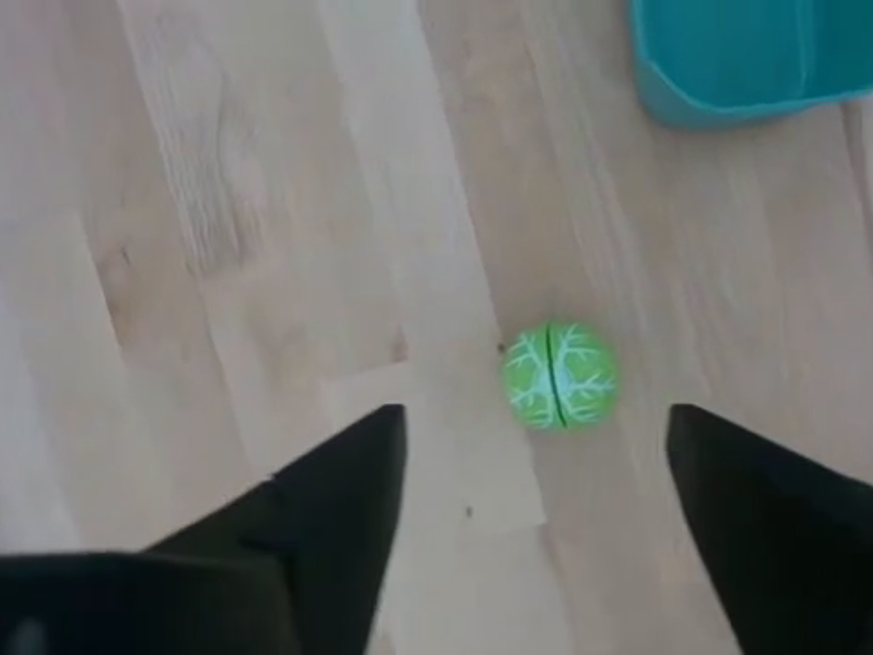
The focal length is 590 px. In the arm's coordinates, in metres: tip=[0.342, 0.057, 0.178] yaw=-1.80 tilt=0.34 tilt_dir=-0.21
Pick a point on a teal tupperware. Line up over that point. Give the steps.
Teal tupperware: at (744, 60)
Where the gripper would land: (516, 374)
Offset right in the image ≈ 0.109 m
Offset up in the image ≈ 0.145 m
Image right, in the arm's axes = (cos(yaw), sin(yaw)) = (cos(-1.80), sin(-1.80)) = (-0.227, -0.974)
Image up, in the arm's axes = (-sin(yaw), cos(yaw)) = (0.974, -0.227)
Move = offset right × image right + offset up × image up = 0.109 × (-0.227, -0.974) + 0.145 × (0.974, -0.227) = (0.116, -0.139) m
New position = tip + move = (0.342, 0.057) + (0.116, -0.139) = (0.458, -0.082) m
Distance to move = √(0.116² + (-0.139)²) = 0.181 m
Lined up before the move (within 0.02 m)? 0.181 ≥ 0.02, so no
